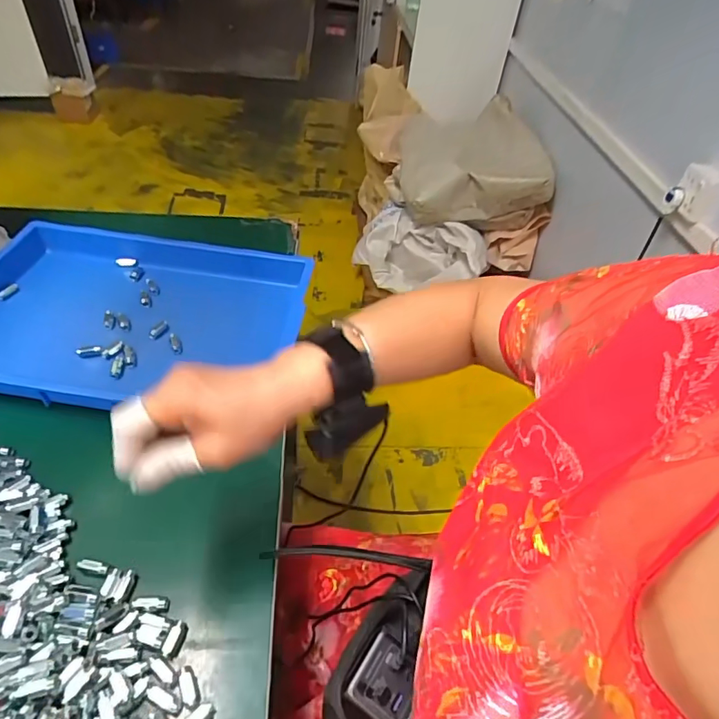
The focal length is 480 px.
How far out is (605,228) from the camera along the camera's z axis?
1.763 m

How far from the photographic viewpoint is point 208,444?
0.310 m

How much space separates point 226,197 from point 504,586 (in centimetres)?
271.8

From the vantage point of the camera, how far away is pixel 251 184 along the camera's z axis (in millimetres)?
2701

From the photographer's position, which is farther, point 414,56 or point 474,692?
point 414,56

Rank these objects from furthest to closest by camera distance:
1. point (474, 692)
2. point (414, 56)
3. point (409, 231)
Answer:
point (414, 56), point (409, 231), point (474, 692)

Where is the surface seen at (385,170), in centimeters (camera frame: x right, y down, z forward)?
(10.6, -80.3, 208.2)

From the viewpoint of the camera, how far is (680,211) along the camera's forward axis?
107.0cm

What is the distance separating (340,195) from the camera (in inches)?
109.98

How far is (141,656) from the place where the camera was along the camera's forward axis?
0.375 meters

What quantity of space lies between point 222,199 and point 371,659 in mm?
2639

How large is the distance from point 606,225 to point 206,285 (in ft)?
5.088

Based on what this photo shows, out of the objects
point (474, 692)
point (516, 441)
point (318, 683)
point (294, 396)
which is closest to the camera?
point (474, 692)

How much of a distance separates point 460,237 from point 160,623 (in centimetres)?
155.0

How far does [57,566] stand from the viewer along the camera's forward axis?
41.2 cm

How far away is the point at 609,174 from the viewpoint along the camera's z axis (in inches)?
65.14

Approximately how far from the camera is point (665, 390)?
8.36 inches

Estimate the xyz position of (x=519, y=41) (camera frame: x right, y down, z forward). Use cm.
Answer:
(69.4, -139.1, 218.0)

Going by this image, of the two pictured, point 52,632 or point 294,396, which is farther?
point 52,632

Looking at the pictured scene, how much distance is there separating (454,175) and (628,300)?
1598 millimetres

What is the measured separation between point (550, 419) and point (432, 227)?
160.8cm

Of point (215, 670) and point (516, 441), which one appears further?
point (215, 670)

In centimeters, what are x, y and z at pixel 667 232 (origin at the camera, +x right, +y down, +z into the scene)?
(70.7, -29.2, 114.9)
